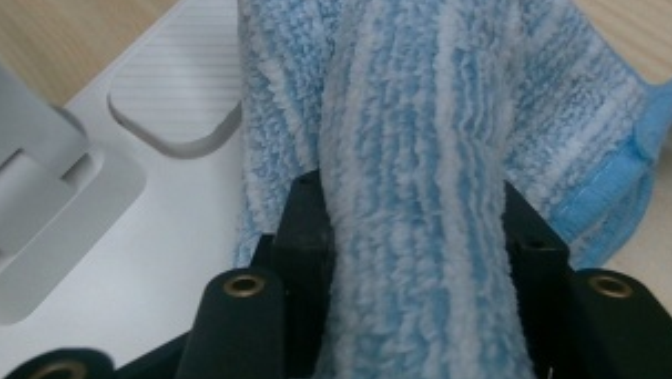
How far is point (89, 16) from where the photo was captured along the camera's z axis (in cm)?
17.6

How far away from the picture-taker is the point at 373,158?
2.75 inches

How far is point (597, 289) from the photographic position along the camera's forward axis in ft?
0.217

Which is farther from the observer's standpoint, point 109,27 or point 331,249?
point 109,27

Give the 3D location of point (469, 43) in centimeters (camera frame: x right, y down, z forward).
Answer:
(2.1, -2.4, 7.6)

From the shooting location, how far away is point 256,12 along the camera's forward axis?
0.308 feet

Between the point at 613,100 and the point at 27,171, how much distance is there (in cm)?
12.4

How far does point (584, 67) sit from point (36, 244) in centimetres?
12.8

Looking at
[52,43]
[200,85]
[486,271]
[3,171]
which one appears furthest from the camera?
[52,43]

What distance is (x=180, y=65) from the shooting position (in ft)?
0.495

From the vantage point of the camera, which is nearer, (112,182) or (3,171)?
(3,171)

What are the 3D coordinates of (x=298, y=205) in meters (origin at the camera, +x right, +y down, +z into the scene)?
(-0.006, 0.002, 0.079)

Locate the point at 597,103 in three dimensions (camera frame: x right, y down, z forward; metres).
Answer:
(0.055, -0.018, 0.099)

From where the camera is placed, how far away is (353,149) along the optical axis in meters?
0.073

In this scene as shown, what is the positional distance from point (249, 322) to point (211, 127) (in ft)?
0.285

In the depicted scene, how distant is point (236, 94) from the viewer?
142mm

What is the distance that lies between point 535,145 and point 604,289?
4.1 centimetres

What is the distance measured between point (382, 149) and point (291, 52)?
34 millimetres

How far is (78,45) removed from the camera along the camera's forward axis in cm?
17.1

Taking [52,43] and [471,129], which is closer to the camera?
[471,129]

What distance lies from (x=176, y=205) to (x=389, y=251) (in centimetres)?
8.4

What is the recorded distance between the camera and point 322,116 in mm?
83

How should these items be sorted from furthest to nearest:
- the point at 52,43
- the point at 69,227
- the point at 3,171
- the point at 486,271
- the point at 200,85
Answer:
1. the point at 52,43
2. the point at 200,85
3. the point at 69,227
4. the point at 3,171
5. the point at 486,271
